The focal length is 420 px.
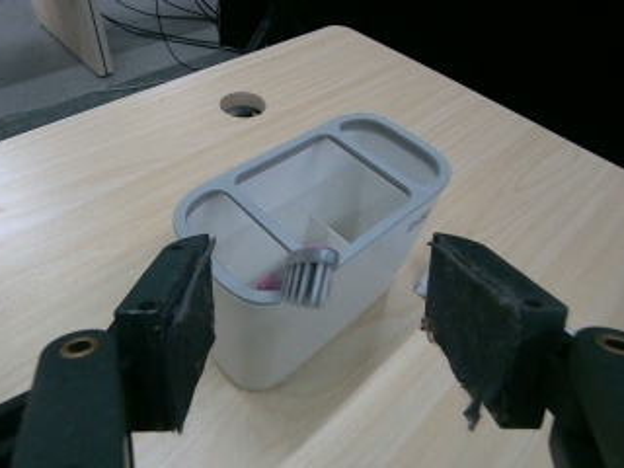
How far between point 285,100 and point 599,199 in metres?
0.33

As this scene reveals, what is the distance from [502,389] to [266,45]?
151.7 centimetres

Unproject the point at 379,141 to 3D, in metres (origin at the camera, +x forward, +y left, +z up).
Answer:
(0.261, -0.041, 0.057)

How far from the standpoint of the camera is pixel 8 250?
29.3cm

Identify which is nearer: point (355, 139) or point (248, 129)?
point (355, 139)

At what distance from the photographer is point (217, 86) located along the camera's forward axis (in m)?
0.47

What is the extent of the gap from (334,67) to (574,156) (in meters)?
0.29

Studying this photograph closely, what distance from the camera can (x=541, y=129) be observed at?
0.49 metres

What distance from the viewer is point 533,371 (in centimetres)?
7.1

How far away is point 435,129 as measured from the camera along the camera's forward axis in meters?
0.47

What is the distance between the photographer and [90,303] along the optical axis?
0.906ft

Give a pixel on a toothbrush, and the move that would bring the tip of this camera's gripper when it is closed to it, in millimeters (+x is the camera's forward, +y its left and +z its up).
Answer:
(311, 273), offset (55, 4, -9)

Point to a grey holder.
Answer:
(383,207)

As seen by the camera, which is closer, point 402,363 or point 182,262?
point 182,262

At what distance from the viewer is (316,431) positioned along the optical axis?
24.7cm

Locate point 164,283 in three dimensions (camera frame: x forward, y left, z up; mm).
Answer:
(74, 26, -9)

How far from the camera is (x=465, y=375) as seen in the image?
8.5 centimetres

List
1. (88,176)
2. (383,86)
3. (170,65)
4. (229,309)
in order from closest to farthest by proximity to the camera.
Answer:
1. (229,309)
2. (88,176)
3. (383,86)
4. (170,65)

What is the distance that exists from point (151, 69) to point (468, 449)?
1.77 m
